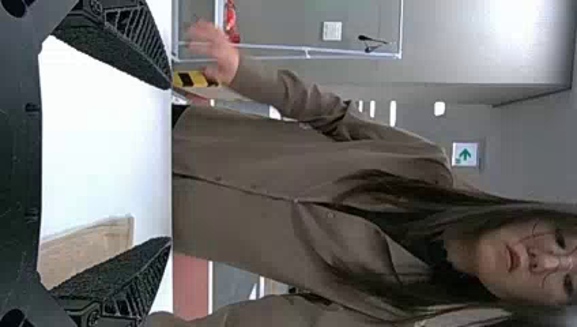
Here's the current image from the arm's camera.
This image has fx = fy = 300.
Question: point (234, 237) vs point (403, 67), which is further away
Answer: Point (403, 67)

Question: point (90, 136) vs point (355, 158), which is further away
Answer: Point (355, 158)

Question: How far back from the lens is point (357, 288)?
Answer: 0.518 m

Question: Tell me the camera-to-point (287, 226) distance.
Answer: 0.559 m

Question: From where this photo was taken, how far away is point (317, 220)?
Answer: 0.543 m

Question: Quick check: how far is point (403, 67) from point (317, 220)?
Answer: 1.758 m

